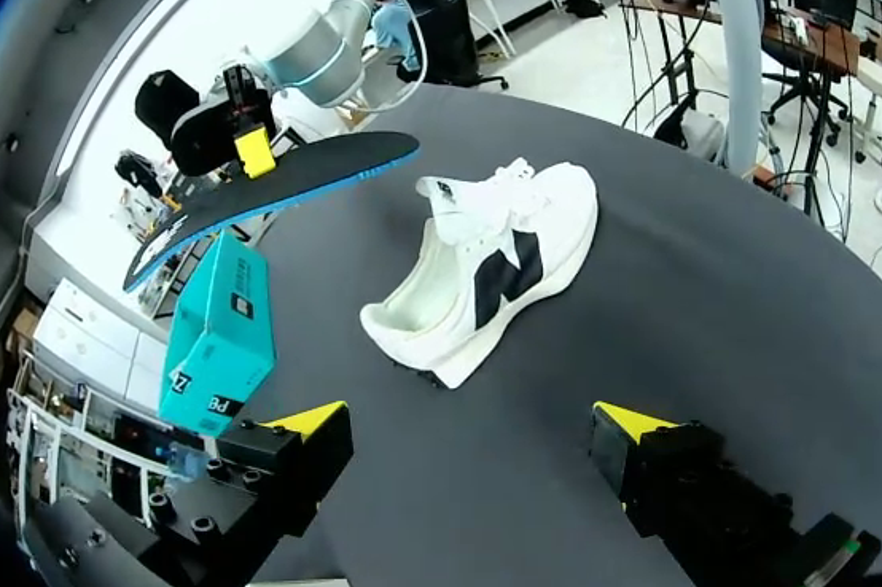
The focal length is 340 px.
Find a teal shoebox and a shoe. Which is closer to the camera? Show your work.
Teal shoebox: pixel (222, 353), depth ≈ 45.3 cm
Shoe: pixel (508, 237), depth ≈ 31.0 cm
Depths: 31.0 < 45.3
Closer: shoe
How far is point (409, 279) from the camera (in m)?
0.34
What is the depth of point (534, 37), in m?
2.68
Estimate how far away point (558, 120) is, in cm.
49.8
